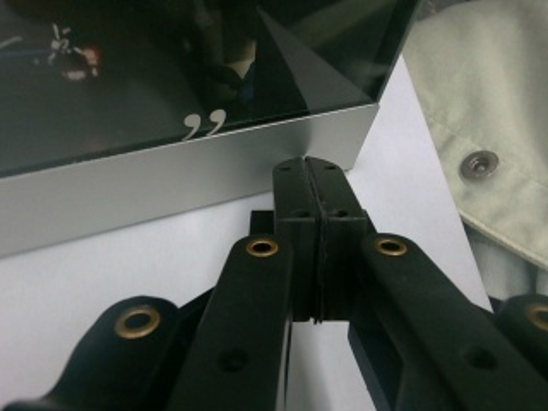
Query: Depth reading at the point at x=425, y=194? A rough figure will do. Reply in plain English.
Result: The distance between the lens and the point at x=425, y=194 is 0.15 metres.
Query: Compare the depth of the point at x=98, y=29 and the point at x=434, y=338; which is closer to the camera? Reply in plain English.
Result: In this photo, of the point at x=98, y=29 and the point at x=434, y=338, the one closer to the camera is the point at x=434, y=338.
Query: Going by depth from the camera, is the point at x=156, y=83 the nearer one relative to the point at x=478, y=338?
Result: No
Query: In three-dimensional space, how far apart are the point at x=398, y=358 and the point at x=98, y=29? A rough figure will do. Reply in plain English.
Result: Measured in 3D, the distance from the point at x=398, y=358 to the point at x=98, y=29 is 0.09 metres.
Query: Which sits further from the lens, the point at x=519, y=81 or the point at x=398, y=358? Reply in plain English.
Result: Between the point at x=398, y=358 and the point at x=519, y=81, the object deeper in the scene is the point at x=519, y=81.
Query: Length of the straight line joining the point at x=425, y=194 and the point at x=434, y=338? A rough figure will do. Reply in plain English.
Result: The point at x=425, y=194 and the point at x=434, y=338 are 0.10 metres apart.
